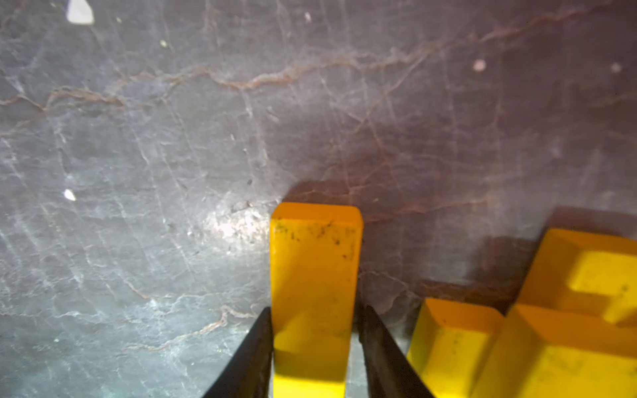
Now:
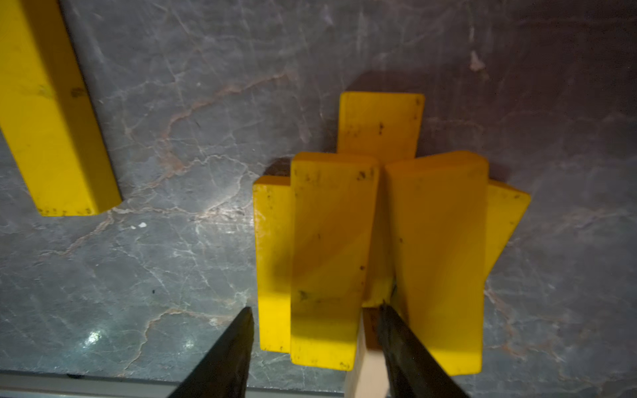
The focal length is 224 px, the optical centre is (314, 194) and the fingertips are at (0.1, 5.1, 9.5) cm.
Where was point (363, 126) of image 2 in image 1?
[602, 287]
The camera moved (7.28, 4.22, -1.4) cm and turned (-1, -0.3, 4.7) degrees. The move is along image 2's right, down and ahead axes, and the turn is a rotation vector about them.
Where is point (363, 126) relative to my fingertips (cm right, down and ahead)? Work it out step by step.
In image 1: (602, 287)
Lens distortion: small
Without the rotation = (602, 287) rotated by (1, 0.3, -4.7) degrees = (610, 259)
Parallax in x = 610 − 363 = 247 px
Pixels from centre = 610 − 314 = 296 px
Depth = (focal length × move right − pixels from centre × move ahead) / parallax = (224 × 7.28 − 296 × (-1.4)) / 247 = (1630.72 − (-414.4)) / 247 = 2045.12 / 247 = 8.3 cm
Right of the camera = (x − centre x) × depth / focal length = (363 − 314) × 8.3 / 224 = 1.8 cm
Down from the camera = (y − centre y) × depth / focal length = (126 − 194) × 8.3 / 224 = -2.5 cm
Offset = (right, down, depth) − fingertips = (1.8, -2.5, 8.3) − (0.1, 5.1, 9.5) = (1.7, -7.6, -1.2) cm
Between the fingers? no
